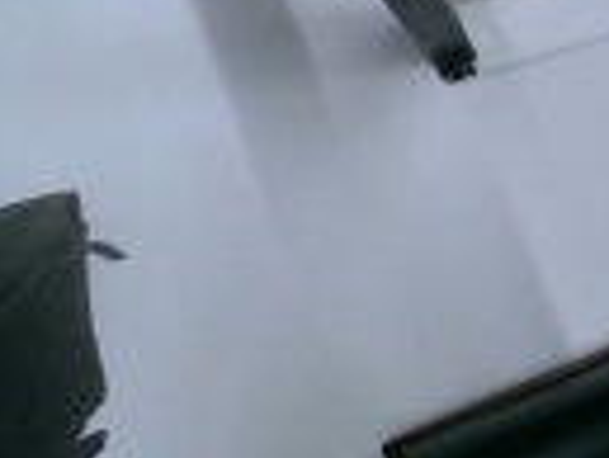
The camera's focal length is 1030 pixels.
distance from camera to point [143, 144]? 14.3 centimeters
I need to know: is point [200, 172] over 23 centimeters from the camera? No
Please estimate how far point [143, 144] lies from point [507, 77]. 5.5 centimeters
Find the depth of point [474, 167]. 14.8 centimeters
